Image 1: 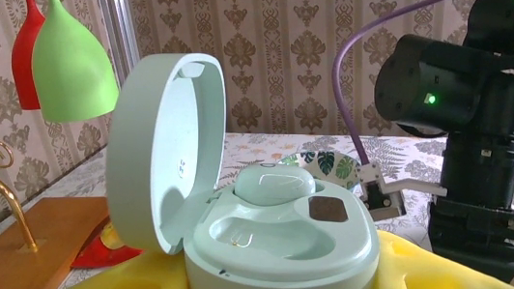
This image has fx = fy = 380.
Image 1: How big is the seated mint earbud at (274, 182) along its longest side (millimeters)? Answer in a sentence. Tip to tip, the seated mint earbud at (274, 182) measures about 21 millimetres.
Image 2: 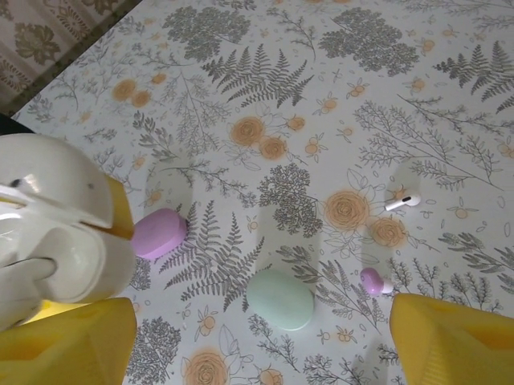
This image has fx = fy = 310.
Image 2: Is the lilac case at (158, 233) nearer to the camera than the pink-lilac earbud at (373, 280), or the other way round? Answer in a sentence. Comparing the pink-lilac earbud at (373, 280) and the lilac case at (158, 233), the smaller distance from the camera belongs to the pink-lilac earbud.
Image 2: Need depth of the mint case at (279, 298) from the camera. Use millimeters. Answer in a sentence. Seen from the camera, the mint case at (279, 298) lies at a depth of 257 millimetres.
